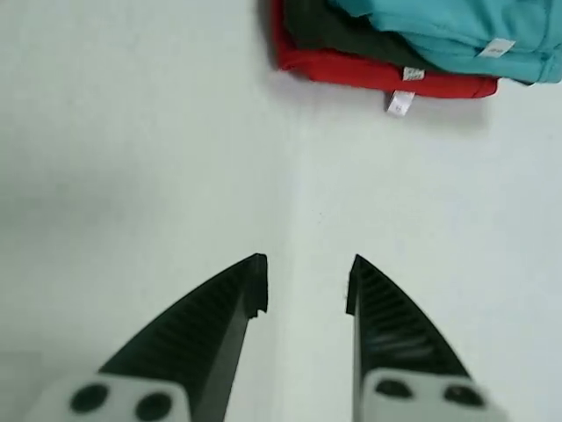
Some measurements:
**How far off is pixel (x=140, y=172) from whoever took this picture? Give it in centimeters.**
23.1

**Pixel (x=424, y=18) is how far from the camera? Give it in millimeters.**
213

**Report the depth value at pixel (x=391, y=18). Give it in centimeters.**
20.7

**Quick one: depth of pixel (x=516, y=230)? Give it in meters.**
0.287

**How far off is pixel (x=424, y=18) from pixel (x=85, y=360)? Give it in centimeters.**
25.9

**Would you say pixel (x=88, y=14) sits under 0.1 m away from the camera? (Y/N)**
N

